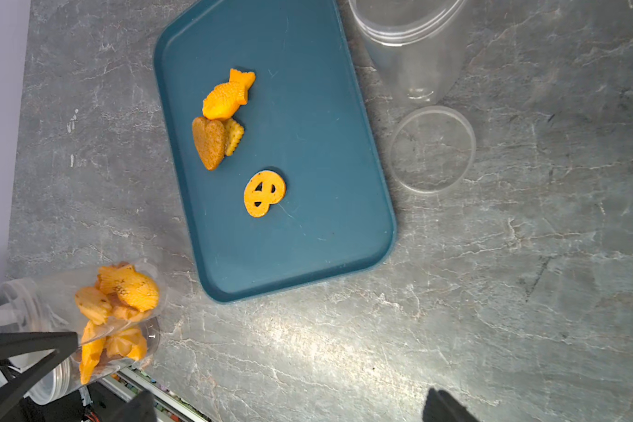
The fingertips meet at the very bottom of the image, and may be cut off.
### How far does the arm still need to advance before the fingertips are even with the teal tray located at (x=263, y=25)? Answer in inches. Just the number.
12.3

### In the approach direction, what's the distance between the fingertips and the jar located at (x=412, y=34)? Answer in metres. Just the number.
0.125

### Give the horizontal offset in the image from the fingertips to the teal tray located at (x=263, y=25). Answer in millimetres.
29 left

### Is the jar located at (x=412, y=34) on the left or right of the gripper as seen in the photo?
right

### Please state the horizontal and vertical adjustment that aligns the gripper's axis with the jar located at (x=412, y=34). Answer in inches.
2.4 right, 4.0 up

